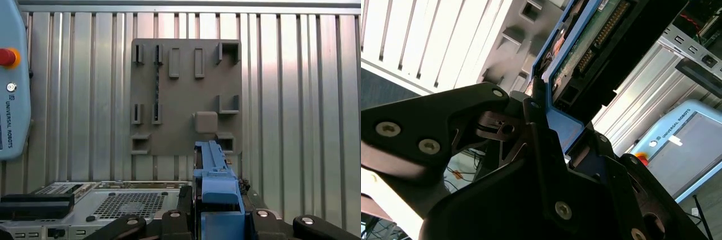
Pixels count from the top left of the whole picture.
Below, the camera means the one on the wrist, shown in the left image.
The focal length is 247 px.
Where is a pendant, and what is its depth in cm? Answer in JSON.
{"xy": [12, 103], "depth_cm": 41.3}
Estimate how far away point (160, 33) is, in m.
0.465
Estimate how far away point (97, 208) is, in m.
0.329
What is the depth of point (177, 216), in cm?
10.5
